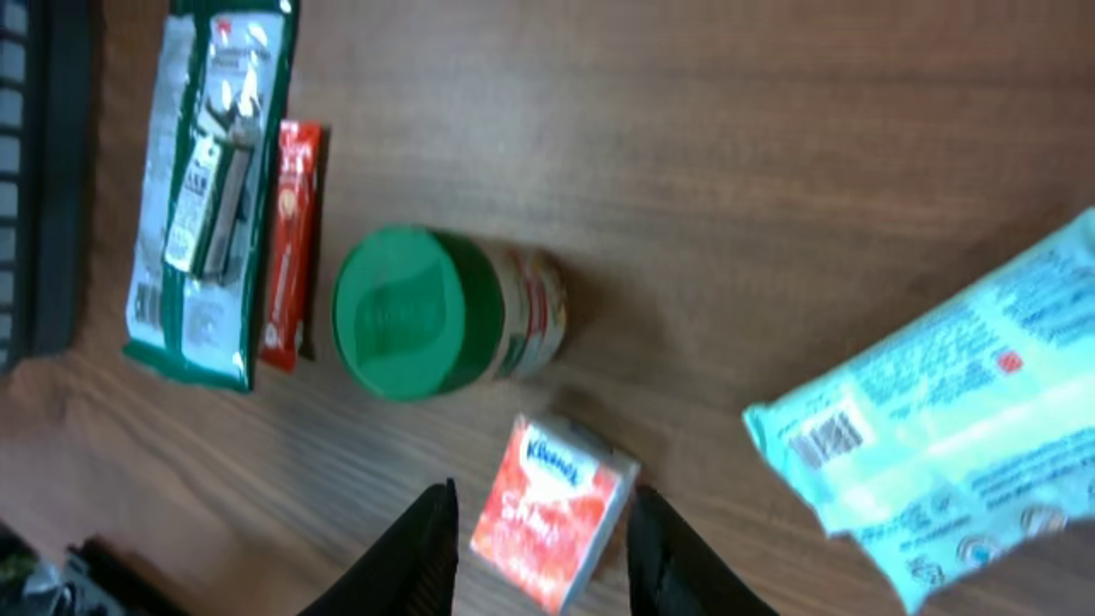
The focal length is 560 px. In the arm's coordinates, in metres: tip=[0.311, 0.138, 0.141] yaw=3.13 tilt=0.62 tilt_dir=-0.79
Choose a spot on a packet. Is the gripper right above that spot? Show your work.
Packet: at (958, 426)
Spot straight below the gripper: (709, 388)
Error right in the image ≈ 0.081 m
Error up in the image ≈ -0.002 m
Image right, in the arm's axes = (cos(yaw), sin(yaw)) = (cos(3.13), sin(3.13)) = (-1.000, 0.012)
Image up, in the arm's axes = (-sin(yaw), cos(yaw)) = (-0.012, -1.000)
Move = error right × image right + error up × image up = 0.081 × (-1.000, 0.012) + (-0.002) × (-0.012, -1.000) = (-0.081, 0.003) m
New position = tip + move = (0.311, 0.138) + (-0.081, 0.003) = (0.230, 0.141) m
Distance to move = √((-0.081)² + 0.003²) = 0.081 m
Lined up (within 0.02 m)? 0.081 ≥ 0.02, so no
